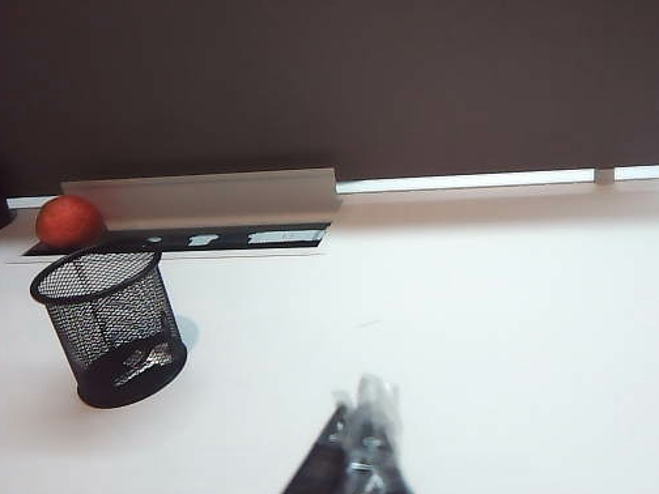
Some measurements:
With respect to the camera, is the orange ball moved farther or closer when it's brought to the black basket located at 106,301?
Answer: closer
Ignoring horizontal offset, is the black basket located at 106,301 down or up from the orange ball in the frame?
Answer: down
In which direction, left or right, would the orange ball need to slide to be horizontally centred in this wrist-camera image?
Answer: right
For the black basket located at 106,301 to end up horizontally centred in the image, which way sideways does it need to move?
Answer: right
